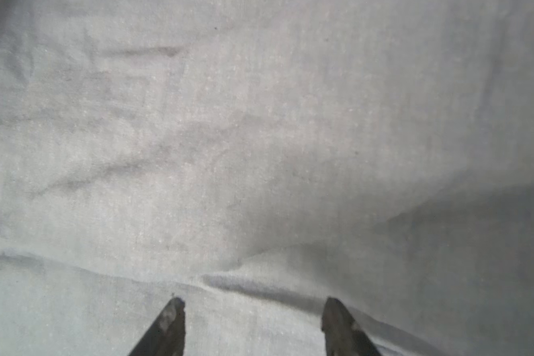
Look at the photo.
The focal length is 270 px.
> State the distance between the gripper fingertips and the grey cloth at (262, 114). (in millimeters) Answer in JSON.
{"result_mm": 93}
